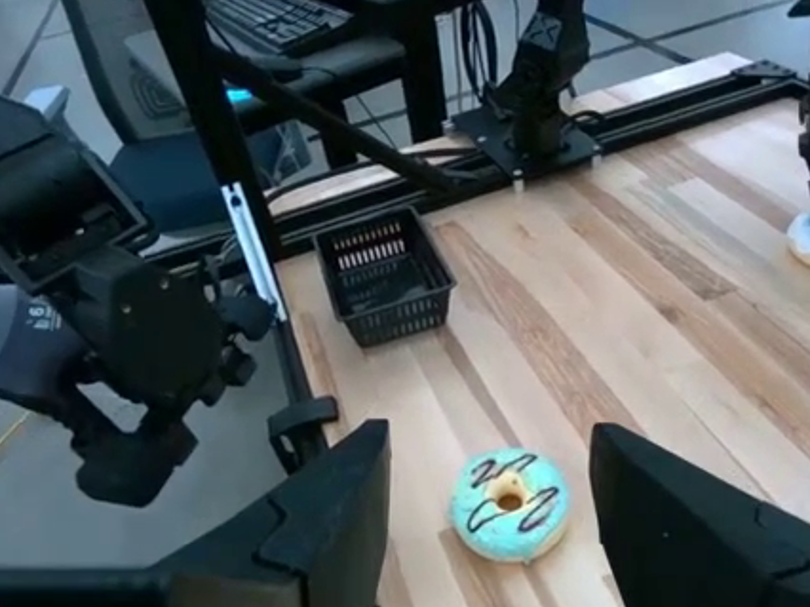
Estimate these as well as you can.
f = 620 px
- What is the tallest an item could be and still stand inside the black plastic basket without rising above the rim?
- 4.5 cm.
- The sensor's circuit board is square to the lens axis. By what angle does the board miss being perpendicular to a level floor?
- 39 deg.
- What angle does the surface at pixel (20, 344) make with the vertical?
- 43 deg.
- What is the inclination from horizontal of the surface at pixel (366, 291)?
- 2 deg.
